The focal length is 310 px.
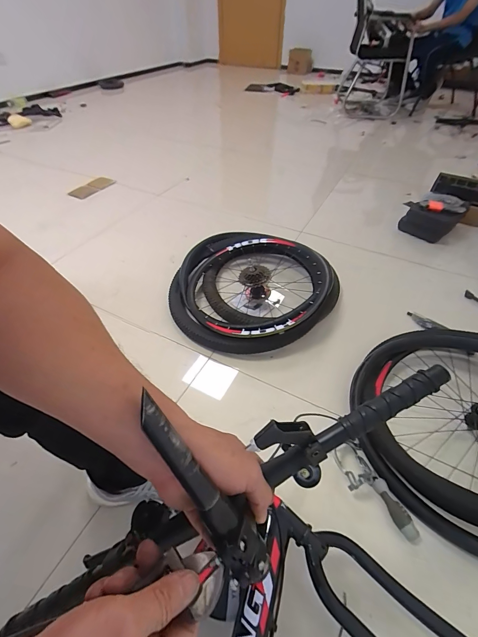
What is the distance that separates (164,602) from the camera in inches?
8.67

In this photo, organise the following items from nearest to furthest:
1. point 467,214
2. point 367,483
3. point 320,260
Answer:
point 367,483 < point 320,260 < point 467,214

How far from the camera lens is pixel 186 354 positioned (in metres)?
0.941

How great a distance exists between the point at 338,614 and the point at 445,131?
8.813ft

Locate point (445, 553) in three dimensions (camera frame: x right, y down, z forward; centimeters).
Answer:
(39.7, 45.3, 59.4)

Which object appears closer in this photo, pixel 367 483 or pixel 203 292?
pixel 367 483

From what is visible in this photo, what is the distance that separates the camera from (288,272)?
1.238 m

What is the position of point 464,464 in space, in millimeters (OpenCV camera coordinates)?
(507, 330, 696)

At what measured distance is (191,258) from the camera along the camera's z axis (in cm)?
117.7

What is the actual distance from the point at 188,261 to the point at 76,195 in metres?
0.969

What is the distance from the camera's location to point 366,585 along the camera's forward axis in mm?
560

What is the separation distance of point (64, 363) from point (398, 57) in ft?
9.225

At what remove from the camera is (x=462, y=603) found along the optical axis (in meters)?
0.549

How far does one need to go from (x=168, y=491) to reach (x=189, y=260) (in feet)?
3.180

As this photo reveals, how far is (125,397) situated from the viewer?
0.873ft

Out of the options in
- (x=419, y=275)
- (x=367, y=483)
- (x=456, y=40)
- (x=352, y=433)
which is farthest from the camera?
(x=456, y=40)

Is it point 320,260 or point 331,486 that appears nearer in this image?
point 331,486

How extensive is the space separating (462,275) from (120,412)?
1284 millimetres

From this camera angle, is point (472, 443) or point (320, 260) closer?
point (472, 443)

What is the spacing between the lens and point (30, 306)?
242 millimetres

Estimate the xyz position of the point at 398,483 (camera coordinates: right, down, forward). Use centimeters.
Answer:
(34.1, 35.2, 65.9)

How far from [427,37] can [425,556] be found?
245.6cm

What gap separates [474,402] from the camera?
2.368ft
